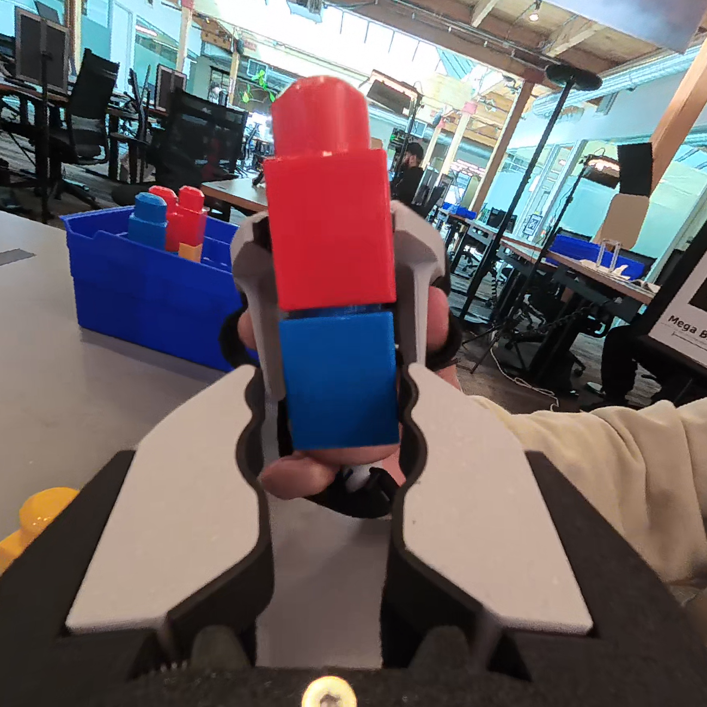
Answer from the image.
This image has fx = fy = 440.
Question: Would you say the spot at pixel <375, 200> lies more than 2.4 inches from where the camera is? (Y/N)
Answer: Y.

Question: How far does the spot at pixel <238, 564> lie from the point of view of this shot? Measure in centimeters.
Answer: Around 6.5 centimeters.

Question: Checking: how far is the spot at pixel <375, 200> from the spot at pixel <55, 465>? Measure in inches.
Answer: Around 10.4 inches.

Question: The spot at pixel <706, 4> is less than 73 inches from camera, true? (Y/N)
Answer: N.

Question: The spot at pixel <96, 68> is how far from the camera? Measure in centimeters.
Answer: Around 294.7 centimeters.

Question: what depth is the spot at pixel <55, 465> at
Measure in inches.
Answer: Around 10.3 inches.

